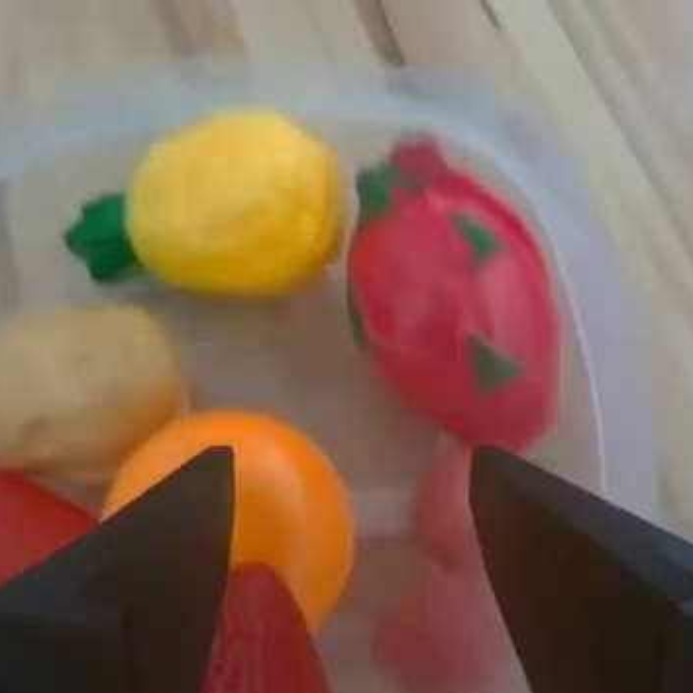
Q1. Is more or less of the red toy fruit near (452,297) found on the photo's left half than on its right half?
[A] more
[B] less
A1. B

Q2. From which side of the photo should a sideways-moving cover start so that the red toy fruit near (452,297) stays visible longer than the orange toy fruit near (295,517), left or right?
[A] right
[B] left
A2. B

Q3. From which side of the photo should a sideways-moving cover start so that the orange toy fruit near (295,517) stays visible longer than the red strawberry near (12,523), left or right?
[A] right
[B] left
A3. B

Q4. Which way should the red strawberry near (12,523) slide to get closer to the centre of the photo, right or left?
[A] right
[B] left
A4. A

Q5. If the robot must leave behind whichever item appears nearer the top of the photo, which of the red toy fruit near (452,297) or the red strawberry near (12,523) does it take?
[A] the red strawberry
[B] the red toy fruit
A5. A

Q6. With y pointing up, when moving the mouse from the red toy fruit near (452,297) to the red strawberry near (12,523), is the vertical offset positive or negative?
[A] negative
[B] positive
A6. A

